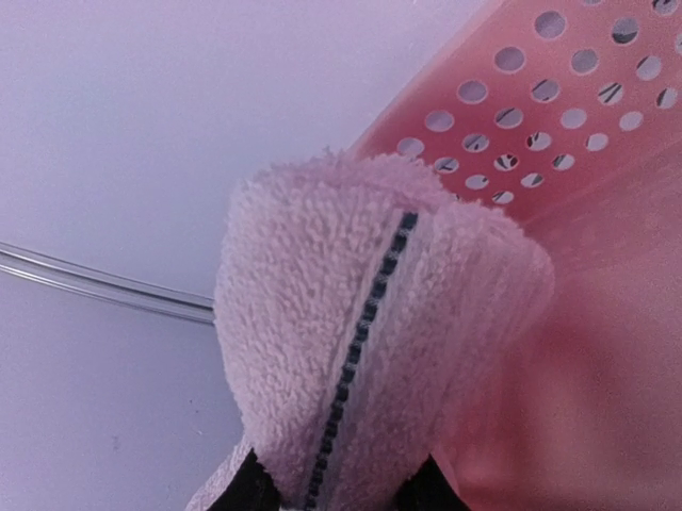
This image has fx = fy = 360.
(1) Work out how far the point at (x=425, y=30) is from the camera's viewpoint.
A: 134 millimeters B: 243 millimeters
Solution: A
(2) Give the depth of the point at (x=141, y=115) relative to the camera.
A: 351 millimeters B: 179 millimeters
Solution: B
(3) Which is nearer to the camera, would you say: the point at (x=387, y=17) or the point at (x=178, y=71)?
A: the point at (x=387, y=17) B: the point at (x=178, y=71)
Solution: A
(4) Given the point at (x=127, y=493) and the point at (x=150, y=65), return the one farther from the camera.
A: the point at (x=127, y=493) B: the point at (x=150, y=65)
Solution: A
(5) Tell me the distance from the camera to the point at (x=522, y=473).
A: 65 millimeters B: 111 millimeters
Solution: B
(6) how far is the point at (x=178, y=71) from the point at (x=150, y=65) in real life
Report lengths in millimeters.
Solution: 16 millimeters
